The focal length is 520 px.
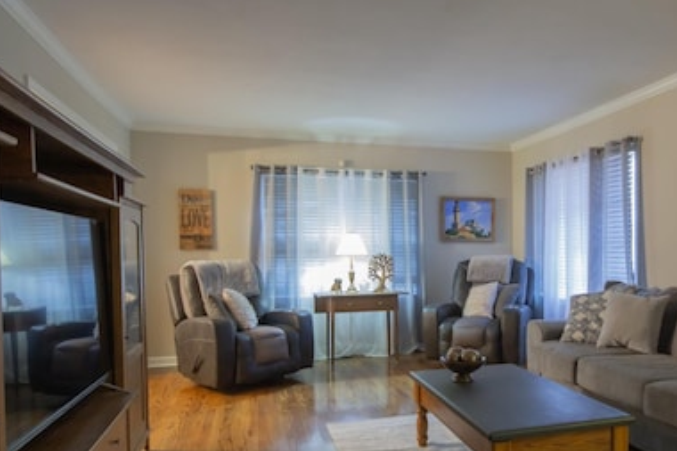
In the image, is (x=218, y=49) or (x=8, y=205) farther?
(x=218, y=49)

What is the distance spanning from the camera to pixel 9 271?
1.78 meters

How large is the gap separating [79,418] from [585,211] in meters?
4.01

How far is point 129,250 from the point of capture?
2.82 meters

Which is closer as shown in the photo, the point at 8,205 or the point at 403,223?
the point at 8,205

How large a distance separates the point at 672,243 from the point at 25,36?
13.7 feet

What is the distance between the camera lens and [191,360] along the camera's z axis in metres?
4.35

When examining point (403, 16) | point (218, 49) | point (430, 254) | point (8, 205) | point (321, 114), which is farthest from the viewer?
point (430, 254)

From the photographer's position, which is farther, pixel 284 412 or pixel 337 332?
pixel 337 332

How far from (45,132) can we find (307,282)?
151 inches

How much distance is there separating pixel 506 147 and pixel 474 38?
3105 millimetres

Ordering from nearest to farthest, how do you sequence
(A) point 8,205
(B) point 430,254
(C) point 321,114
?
1. (A) point 8,205
2. (C) point 321,114
3. (B) point 430,254

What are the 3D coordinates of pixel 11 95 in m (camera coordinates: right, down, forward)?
(-0.82, -0.33, 1.55)

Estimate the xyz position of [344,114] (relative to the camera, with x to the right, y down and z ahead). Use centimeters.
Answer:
(9, -98, 485)

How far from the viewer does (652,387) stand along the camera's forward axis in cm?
227

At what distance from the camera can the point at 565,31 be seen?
284 cm

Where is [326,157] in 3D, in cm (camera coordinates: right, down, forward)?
(-8, -69, 564)

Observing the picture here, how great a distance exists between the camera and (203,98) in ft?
14.8

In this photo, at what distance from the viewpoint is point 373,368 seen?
497cm

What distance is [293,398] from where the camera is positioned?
13.2ft

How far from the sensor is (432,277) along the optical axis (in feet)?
18.9

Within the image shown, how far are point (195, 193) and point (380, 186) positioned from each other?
1.83 meters

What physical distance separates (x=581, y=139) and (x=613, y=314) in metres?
2.00
